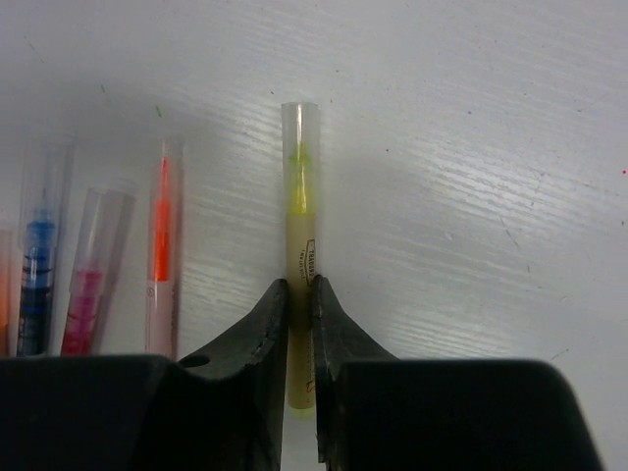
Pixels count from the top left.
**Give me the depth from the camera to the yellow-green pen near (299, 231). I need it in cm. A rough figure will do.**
I'd estimate 14 cm.

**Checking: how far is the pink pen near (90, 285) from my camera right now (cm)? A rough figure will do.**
Roughly 14 cm.

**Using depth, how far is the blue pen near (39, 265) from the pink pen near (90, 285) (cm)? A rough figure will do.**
Roughly 2 cm in a straight line.

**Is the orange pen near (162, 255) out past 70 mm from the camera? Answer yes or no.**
Yes.

